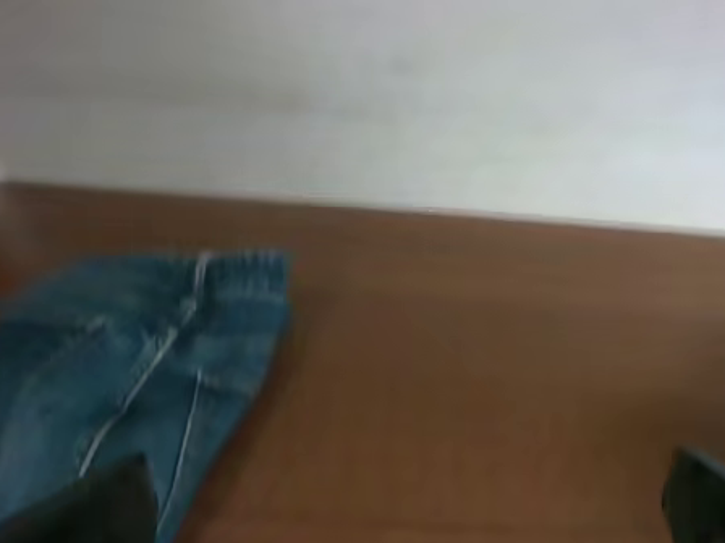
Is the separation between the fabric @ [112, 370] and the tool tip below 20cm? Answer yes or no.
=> no
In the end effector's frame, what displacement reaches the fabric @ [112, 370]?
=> 20.3cm left; 13.0cm down; 22.0cm forward
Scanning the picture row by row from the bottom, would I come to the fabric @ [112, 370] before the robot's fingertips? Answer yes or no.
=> no
